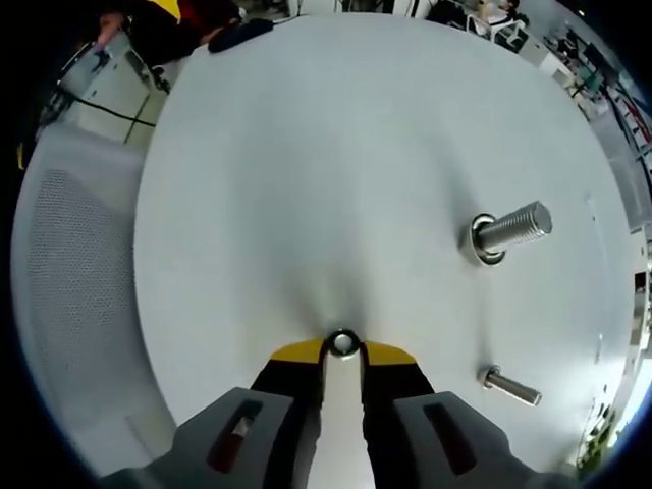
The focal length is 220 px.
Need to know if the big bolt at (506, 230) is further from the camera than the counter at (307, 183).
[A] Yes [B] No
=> [B]
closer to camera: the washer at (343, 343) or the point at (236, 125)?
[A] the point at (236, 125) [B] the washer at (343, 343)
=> [B]
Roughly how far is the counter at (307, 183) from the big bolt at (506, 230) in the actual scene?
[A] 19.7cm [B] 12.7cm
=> [B]
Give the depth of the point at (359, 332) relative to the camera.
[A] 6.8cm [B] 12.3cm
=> [B]
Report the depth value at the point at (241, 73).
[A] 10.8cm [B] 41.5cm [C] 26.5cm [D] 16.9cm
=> [D]
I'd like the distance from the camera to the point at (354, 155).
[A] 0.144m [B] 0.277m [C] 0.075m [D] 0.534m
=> [A]
